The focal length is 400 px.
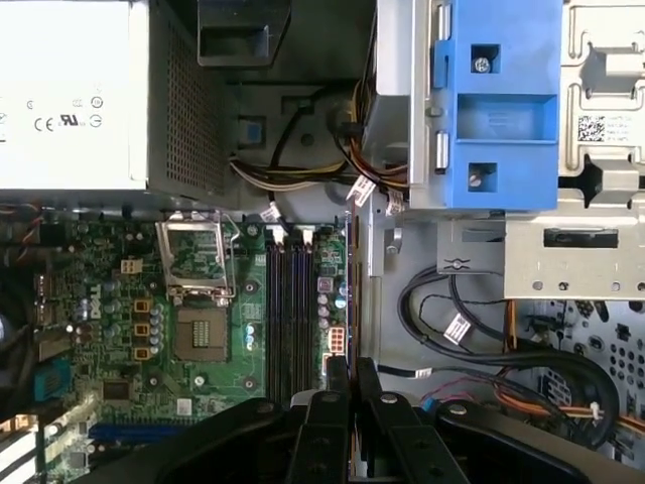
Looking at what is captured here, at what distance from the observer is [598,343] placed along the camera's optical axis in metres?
0.249

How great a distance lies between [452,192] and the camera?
0.481 feet

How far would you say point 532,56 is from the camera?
0.471ft

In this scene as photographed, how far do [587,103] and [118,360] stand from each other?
13.31 inches

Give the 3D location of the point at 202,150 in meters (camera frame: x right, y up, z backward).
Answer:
(-0.069, 0.055, -0.228)

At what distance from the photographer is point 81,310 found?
12.15 inches

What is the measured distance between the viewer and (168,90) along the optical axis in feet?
0.590

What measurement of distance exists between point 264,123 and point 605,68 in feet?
0.737

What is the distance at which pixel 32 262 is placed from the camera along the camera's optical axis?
26.7cm

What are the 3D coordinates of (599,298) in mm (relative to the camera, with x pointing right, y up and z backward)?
(108, -21, -154)

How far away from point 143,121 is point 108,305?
0.193 metres

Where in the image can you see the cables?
(488, 331)

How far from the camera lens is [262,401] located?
110 mm

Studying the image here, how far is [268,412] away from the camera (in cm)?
10.4

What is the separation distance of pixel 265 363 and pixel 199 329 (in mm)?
57

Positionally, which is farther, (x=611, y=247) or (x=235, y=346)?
(x=235, y=346)

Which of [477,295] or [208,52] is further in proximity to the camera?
[477,295]

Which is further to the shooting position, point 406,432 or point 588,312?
point 588,312
